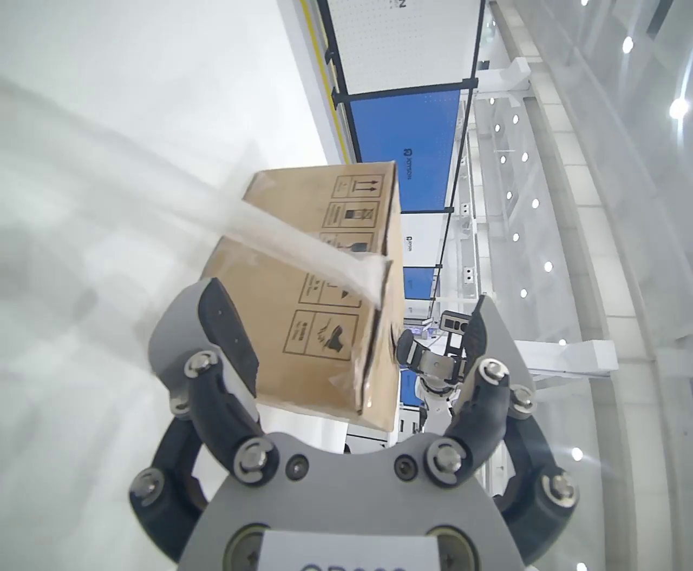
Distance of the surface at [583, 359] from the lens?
158.2 inches, roughly.

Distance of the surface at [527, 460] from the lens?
2.7 inches, roughly.

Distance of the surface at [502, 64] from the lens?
213.2 inches, roughly.

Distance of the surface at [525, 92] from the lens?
219.4 inches, roughly.

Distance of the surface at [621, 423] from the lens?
146.1 inches, roughly.

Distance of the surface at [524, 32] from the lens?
220.0 inches, roughly.

